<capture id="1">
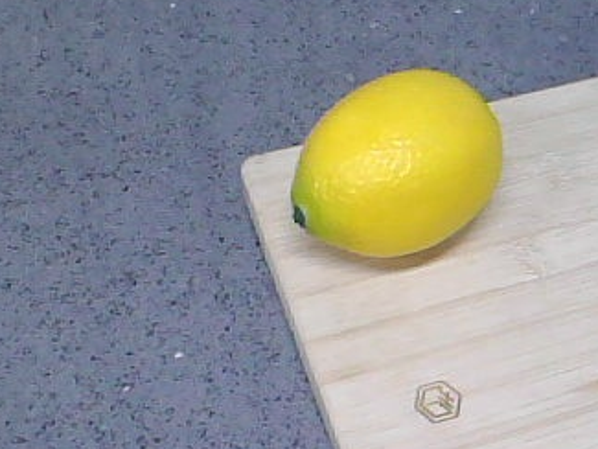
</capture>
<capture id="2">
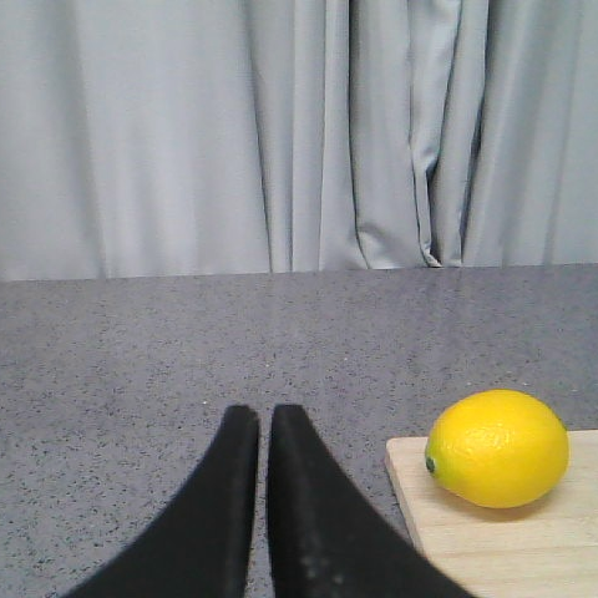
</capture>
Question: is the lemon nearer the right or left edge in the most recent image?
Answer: Right

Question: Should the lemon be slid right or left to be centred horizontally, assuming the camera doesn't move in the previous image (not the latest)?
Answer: Left

